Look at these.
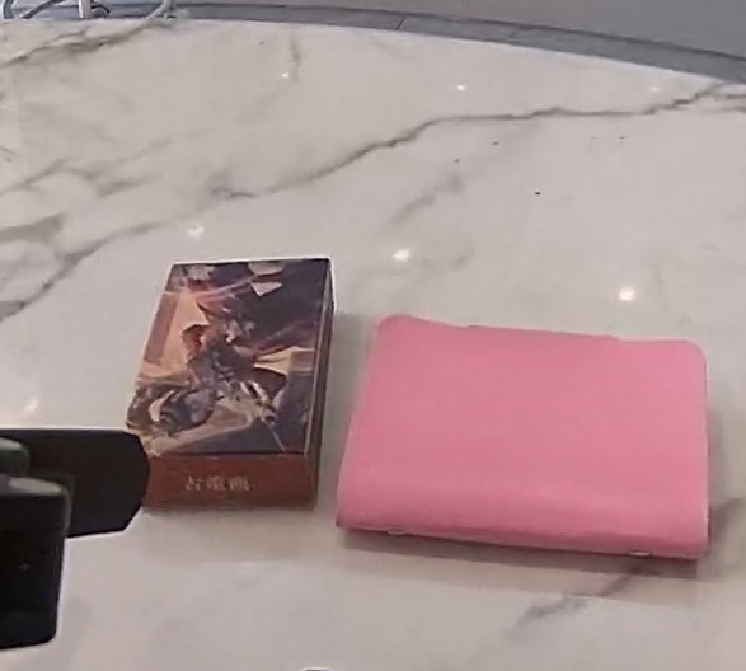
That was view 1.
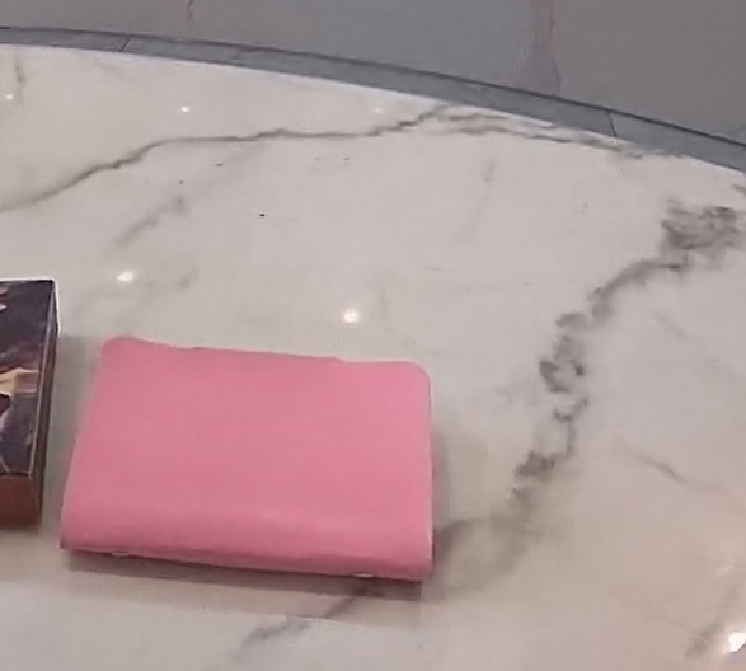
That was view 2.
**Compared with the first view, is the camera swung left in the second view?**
no

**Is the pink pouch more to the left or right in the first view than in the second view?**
right

